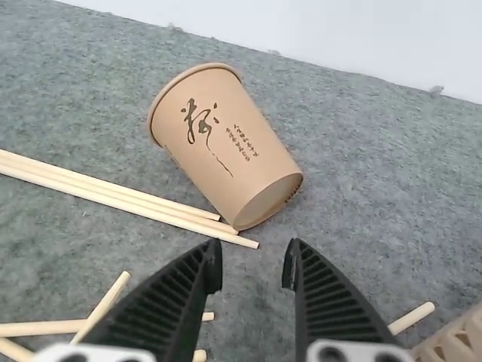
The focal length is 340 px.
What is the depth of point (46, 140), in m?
0.244
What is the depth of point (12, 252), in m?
0.186
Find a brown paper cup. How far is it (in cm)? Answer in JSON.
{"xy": [205, 118], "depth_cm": 19.5}
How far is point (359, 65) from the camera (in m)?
0.392
